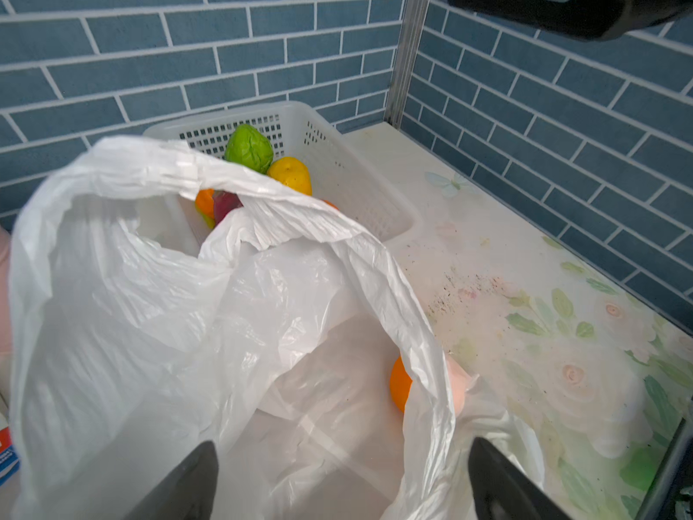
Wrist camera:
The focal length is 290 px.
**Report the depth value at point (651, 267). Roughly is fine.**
The depth is 50 cm.

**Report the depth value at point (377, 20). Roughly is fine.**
The depth is 63 cm.

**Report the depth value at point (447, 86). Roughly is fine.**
The depth is 67 cm.

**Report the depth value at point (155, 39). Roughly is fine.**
The depth is 43 cm.

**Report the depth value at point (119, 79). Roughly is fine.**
The depth is 42 cm.

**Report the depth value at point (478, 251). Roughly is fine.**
The depth is 50 cm.

